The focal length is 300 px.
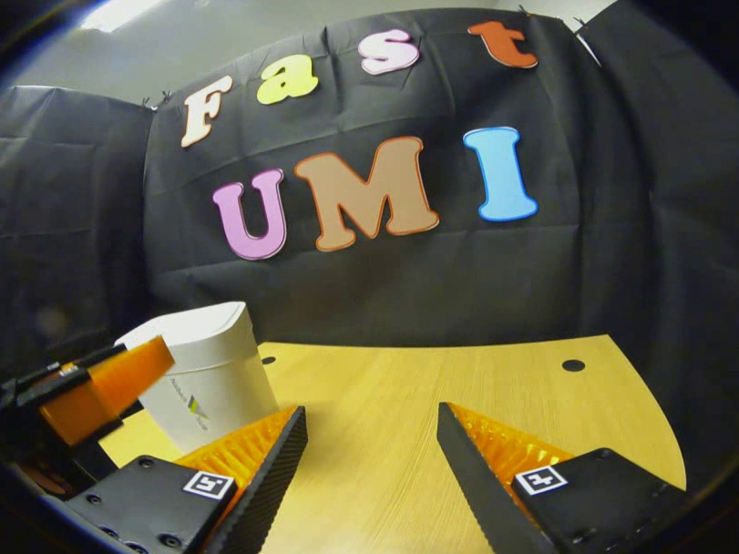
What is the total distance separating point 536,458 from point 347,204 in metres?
0.781

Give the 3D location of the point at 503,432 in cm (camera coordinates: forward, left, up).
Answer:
(10.2, -5.8, -7.3)

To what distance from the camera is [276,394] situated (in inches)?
23.44

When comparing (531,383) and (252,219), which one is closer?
(531,383)

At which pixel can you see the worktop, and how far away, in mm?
(425, 404), 502 mm

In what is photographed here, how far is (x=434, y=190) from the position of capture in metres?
0.726

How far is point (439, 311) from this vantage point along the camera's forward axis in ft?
2.536

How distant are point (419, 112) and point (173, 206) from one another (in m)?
0.975

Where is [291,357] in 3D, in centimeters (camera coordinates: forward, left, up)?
(79.5, 22.1, -25.3)

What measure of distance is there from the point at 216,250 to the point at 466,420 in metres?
1.025

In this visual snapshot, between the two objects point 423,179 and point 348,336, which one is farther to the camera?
point 348,336

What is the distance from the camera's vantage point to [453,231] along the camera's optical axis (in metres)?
0.729

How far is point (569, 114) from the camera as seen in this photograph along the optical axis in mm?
584

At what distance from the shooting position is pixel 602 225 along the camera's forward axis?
0.604 metres

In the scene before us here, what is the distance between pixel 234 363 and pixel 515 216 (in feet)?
2.295

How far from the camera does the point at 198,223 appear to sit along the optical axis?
37.64 inches

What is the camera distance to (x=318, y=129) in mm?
785

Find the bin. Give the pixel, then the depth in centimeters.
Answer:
[207,376], 28.8 centimeters

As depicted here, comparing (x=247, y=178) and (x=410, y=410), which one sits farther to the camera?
(x=247, y=178)
